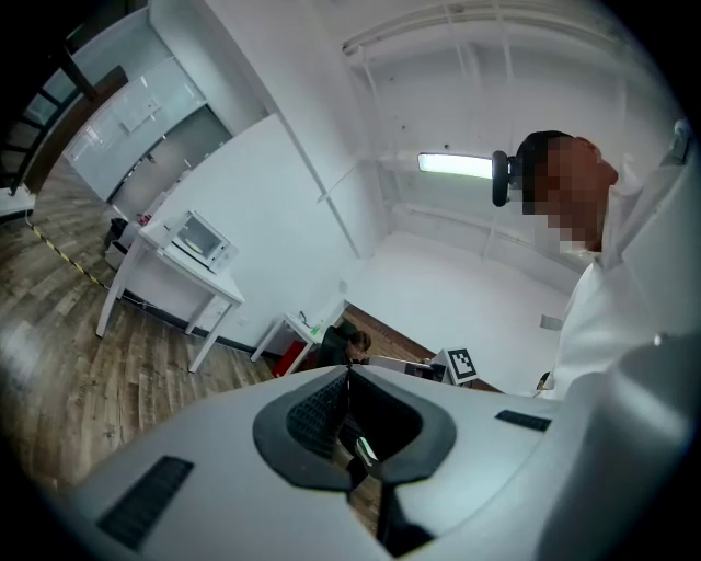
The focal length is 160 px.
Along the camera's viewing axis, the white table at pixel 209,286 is 873 mm out.
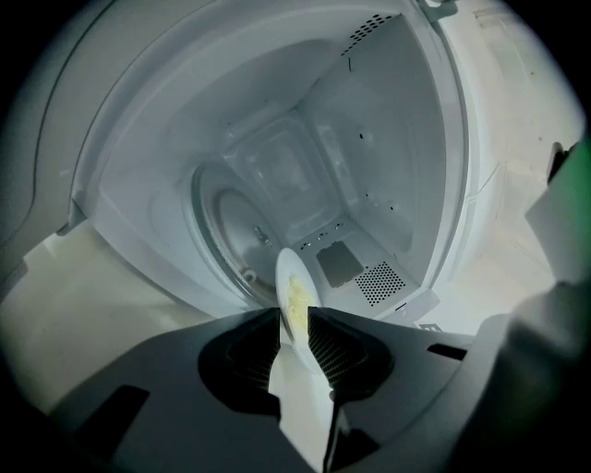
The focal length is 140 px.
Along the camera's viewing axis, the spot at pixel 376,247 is 256 mm out.
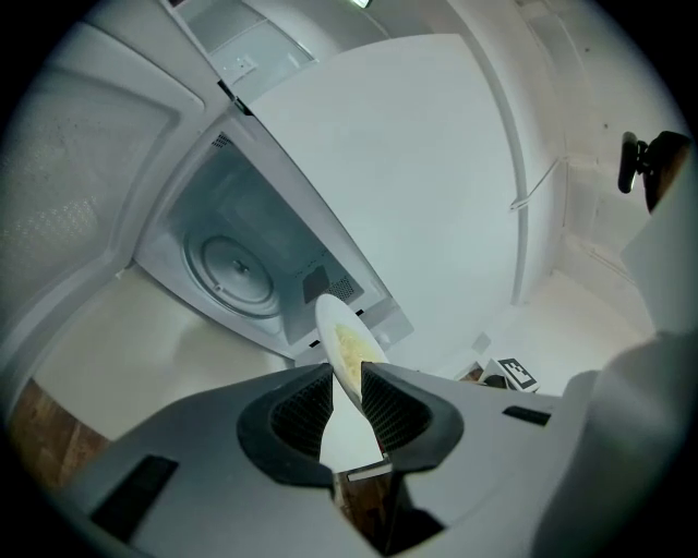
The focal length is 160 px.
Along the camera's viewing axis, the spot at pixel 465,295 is 1010 mm out.
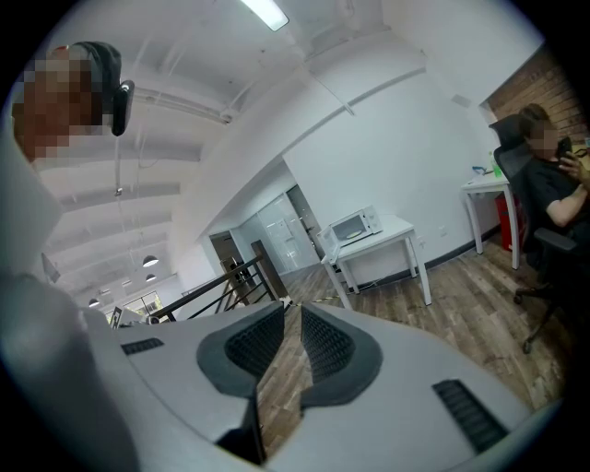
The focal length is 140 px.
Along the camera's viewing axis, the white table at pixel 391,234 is 934 mm out.
